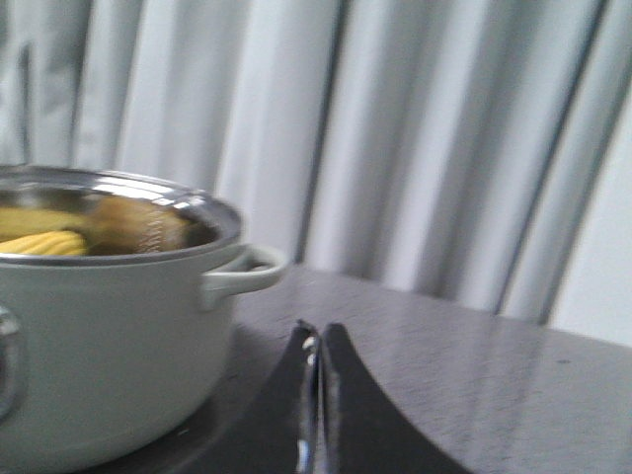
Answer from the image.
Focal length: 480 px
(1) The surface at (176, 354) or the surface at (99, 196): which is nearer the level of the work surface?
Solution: The surface at (176, 354)
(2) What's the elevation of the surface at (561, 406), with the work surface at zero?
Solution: 0.0 cm
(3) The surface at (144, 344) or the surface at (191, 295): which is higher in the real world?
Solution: The surface at (191, 295)
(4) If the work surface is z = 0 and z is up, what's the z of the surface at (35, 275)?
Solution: 12.8 cm
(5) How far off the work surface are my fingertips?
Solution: 16.4 cm
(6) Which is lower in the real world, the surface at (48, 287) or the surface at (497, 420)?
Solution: The surface at (497, 420)
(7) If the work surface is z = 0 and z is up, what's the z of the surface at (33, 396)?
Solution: 6.8 cm
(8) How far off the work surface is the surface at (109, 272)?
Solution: 12.9 cm
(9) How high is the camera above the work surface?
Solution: 22.1 cm
